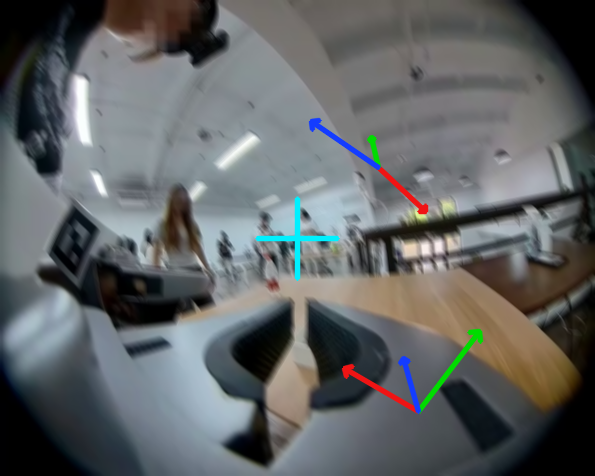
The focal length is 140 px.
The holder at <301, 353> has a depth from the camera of 0.24 m.
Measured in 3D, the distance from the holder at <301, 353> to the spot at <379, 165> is 5.92 m.
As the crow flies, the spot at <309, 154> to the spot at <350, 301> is 4.51 m.
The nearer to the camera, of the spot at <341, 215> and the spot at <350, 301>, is the spot at <350, 301>.
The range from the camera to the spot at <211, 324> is 0.06 m.
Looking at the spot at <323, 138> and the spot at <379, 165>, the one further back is the spot at <379, 165>.
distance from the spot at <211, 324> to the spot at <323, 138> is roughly 4.30 m
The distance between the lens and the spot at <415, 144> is 3.23 m.
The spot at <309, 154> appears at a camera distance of 4.08 m.
